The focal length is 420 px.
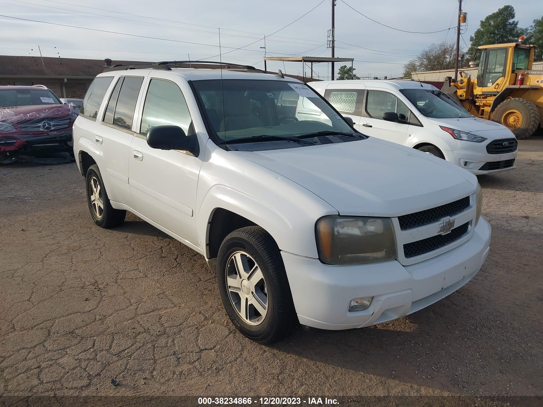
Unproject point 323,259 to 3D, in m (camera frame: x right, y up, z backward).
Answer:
(0.29, -0.32, -2.40)

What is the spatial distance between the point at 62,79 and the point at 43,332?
32.2m

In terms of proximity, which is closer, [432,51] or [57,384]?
[57,384]

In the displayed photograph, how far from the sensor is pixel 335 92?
881cm

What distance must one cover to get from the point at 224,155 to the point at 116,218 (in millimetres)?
2642

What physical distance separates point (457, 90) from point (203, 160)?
15.2 meters

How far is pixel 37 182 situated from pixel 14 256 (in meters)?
4.34

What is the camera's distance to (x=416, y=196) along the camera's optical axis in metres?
2.62

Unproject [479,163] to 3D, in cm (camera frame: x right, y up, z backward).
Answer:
(356, 69, -728)

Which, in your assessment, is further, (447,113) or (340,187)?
(447,113)

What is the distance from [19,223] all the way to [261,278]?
4377 millimetres

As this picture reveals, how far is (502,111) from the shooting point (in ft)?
45.3

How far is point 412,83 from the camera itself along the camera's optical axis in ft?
27.8

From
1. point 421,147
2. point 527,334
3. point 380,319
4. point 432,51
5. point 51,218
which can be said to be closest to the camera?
point 380,319

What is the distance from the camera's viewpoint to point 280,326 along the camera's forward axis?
8.72 ft

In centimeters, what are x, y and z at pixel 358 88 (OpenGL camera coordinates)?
(171, 228, -839)

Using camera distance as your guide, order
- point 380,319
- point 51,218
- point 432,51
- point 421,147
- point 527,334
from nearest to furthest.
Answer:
point 380,319 → point 527,334 → point 51,218 → point 421,147 → point 432,51

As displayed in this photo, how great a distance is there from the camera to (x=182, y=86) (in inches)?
142

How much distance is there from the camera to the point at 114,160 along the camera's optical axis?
4.46m

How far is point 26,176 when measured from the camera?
8.90m

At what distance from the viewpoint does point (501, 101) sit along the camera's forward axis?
14.7m

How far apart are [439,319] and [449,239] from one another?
79cm

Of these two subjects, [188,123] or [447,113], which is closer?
[188,123]
